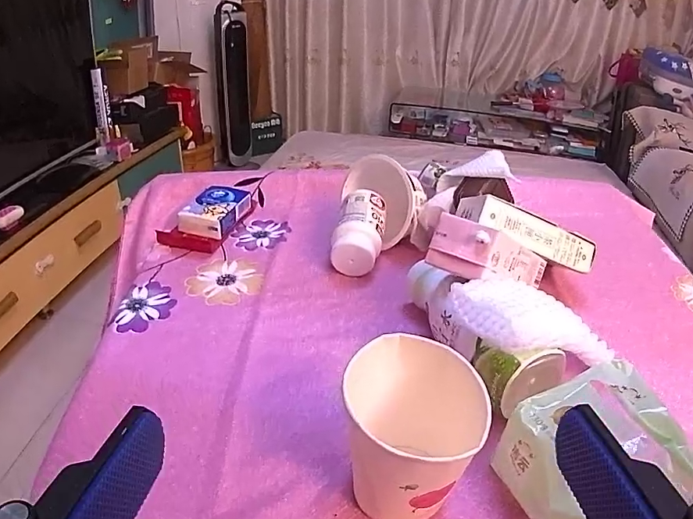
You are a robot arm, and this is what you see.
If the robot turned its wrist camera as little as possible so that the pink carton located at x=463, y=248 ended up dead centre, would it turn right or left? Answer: right
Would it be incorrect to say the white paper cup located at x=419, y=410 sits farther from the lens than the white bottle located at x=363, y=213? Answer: yes
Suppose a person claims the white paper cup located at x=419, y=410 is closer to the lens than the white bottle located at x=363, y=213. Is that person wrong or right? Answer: right
